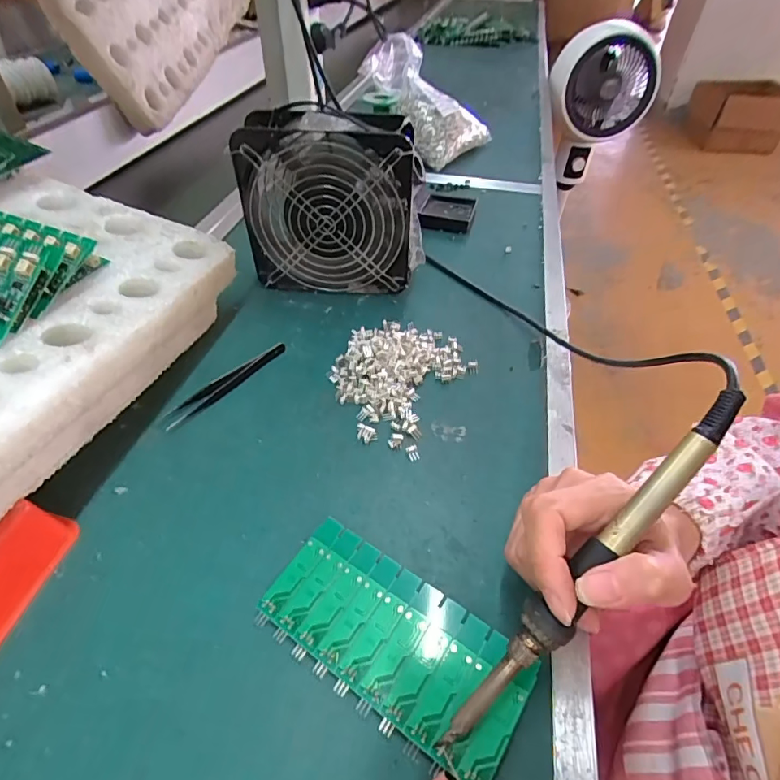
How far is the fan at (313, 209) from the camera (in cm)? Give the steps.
Edges: (312, 101), (312, 291)
Real size across the view ≈ 17.8 cm
Size in the image = 291 − 101 = 190 px
Focal length ≈ 470 px
Distance = focal length × real size / size in the image = 470 × 17.8 / 190 = 44.0 cm
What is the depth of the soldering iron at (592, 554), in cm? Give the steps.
Edges: (725, 390), (457, 741)
Real size across the view ≈ 19.5 cm
Size in the image = √((725 − 457)² + (741 − 390)²) = 442 px
Distance = focal length × real size / size in the image = 470 × 19.5 / 442 = 20.7 cm
